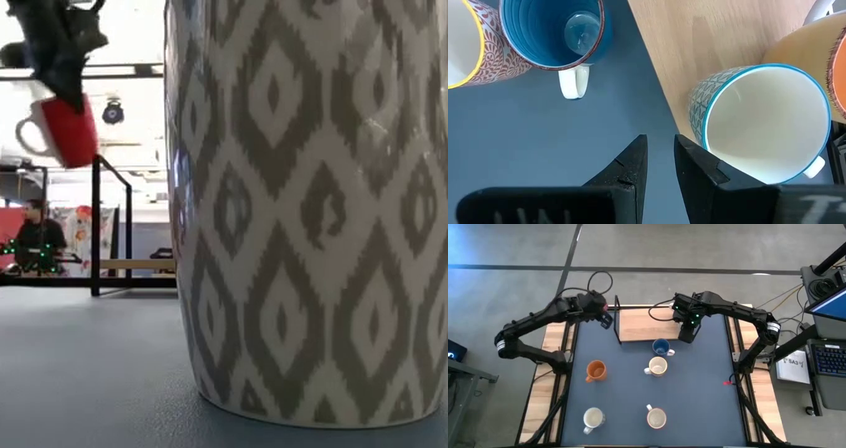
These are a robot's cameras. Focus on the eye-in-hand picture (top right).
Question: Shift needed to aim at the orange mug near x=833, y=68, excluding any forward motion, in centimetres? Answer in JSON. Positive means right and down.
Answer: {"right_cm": 11.0, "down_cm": -3.7}

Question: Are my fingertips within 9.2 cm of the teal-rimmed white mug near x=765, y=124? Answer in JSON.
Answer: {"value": false}

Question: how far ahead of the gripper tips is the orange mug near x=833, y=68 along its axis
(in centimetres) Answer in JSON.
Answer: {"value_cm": 3.6}

